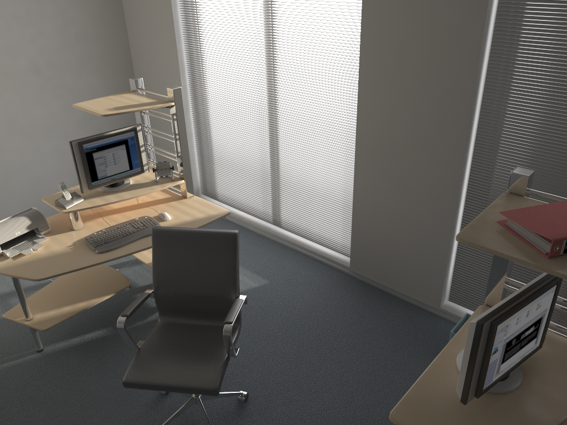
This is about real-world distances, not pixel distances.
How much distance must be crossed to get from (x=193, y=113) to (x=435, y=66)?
2.61m

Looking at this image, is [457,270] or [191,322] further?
[457,270]

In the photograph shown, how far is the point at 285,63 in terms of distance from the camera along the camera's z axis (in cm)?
379

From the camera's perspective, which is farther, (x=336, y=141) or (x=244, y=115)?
(x=244, y=115)

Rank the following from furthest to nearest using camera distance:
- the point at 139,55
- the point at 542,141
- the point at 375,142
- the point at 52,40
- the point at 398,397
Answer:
the point at 139,55 → the point at 52,40 → the point at 375,142 → the point at 398,397 → the point at 542,141

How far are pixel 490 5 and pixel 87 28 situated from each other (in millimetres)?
3642

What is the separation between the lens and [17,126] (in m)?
4.45

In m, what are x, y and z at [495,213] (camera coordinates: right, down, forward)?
(0.81, 0.00, 1.88)

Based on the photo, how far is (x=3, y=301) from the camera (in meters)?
3.86

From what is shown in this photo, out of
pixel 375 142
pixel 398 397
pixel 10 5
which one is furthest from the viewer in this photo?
pixel 10 5

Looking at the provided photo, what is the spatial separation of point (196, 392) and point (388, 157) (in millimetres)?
1982

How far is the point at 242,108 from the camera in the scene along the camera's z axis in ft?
14.1

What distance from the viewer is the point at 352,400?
2.93 metres

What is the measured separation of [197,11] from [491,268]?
3306mm

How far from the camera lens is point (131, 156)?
3537 millimetres

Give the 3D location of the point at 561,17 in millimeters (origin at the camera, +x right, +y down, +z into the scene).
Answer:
(1402, -984, 2475)

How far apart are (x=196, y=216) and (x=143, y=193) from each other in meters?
0.40

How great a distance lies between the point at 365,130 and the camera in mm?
3444

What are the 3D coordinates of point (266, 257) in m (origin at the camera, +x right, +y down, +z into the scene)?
(-0.15, 0.40, 4.32)

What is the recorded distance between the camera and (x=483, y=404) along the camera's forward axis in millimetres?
1804

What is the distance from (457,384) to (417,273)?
1.88 meters

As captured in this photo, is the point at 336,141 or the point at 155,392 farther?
the point at 336,141

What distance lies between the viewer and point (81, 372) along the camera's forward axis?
10.5 ft
